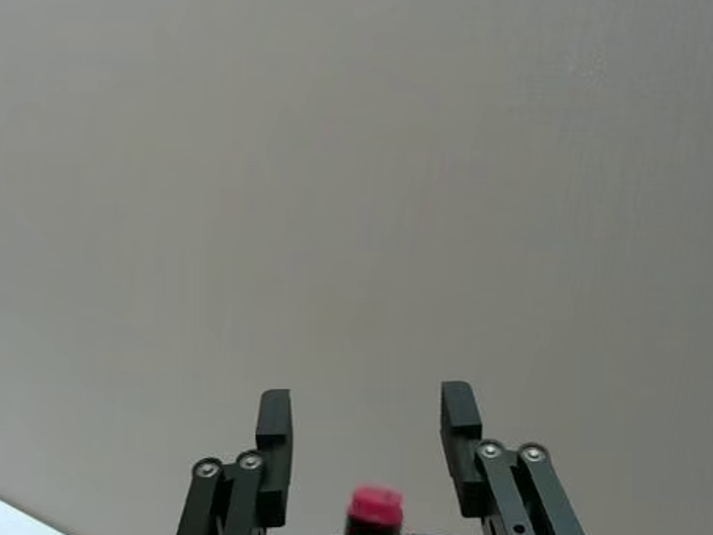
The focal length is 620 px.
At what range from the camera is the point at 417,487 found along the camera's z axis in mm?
290

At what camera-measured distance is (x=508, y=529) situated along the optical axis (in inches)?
4.79

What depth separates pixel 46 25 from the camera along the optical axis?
356mm

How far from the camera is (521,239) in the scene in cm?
26.3

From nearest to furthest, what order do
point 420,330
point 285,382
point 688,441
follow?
point 688,441 → point 420,330 → point 285,382

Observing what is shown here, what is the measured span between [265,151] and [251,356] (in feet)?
0.346

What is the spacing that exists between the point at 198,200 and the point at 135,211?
1.71 inches

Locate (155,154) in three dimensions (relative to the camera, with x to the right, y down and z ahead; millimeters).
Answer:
(-110, -62, 335)

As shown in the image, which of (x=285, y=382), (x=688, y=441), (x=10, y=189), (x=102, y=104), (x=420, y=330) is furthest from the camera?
(x=10, y=189)

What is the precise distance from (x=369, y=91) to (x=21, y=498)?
0.331m

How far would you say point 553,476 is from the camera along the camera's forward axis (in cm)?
13.8

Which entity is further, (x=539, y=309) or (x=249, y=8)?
(x=249, y=8)

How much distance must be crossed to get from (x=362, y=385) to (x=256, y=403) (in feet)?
0.201

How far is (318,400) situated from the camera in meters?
0.307

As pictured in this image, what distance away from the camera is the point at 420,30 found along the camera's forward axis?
0.894 feet

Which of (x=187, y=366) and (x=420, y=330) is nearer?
(x=420, y=330)

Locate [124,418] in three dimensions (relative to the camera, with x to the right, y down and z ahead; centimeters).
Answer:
(-13.3, 8.6, 35.7)

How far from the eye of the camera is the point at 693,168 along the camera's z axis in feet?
0.774

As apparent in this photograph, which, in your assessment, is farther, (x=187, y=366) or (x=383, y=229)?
(x=187, y=366)

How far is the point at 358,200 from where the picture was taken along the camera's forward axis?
291 mm

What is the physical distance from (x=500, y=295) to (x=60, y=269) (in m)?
0.260

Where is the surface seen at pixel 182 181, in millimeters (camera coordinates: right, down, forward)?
(-94, -47, 329)

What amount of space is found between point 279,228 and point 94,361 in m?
0.147
